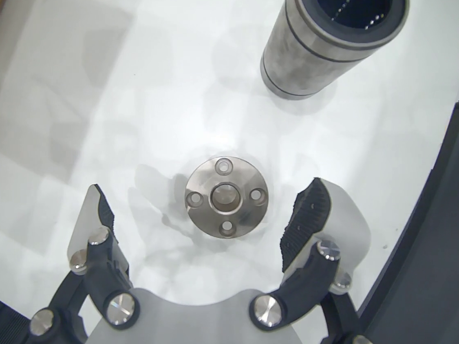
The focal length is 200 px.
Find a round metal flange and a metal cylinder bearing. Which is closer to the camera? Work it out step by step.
Round metal flange: pixel (227, 201), depth: about 12.9 cm
Metal cylinder bearing: pixel (331, 29), depth: about 7.3 cm
Depths: 7.3 < 12.9
Closer: metal cylinder bearing
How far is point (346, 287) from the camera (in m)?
0.069
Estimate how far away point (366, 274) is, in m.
0.151
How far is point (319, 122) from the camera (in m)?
0.144
